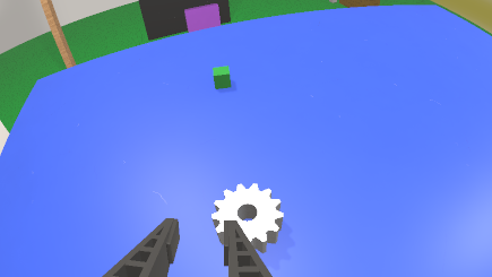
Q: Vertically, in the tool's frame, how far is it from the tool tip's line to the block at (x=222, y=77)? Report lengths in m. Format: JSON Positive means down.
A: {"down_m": -0.063}
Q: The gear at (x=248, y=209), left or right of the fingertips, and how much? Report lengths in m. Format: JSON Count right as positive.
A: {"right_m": 0.027}
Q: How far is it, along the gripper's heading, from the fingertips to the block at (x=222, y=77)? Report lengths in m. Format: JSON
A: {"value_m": 0.225}
